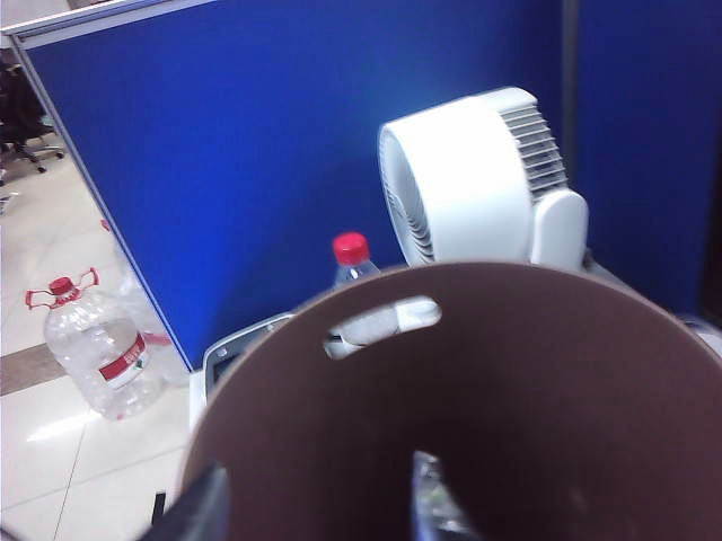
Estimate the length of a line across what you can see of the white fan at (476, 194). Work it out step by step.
True span ≈ 19.7 cm
Endpoints: (389, 214), (564, 174)
Span in pixels = √((564 - 389)² + (214 - 174)²) = 180 px
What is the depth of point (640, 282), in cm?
65.2
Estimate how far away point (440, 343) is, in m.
0.29
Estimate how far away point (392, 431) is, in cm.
32.0
